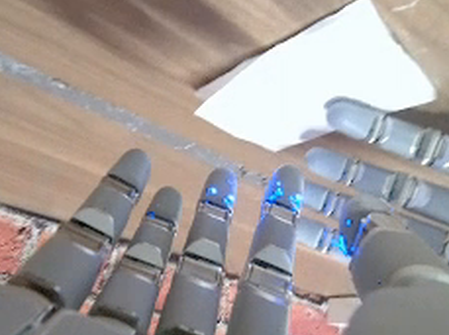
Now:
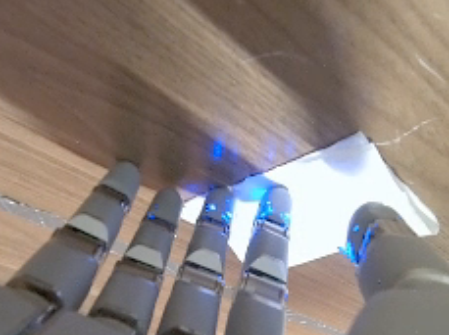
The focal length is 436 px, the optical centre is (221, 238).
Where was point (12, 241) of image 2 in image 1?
[60, 129]
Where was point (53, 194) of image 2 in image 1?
[98, 76]
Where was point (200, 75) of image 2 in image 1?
out of view
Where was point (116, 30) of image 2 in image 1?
out of view
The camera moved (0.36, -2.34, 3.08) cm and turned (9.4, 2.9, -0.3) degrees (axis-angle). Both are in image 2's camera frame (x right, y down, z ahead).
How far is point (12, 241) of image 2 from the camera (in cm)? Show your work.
Same point in image 1: (60, 129)
Lens distortion: small, but non-square pixels can throw off triangulation
Depth by eye ≈ 27.5 cm
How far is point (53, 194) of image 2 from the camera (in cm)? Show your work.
Same point in image 1: (98, 76)
Lens distortion: small, but non-square pixels can throw off triangulation
Depth by eye ≈ 21.8 cm
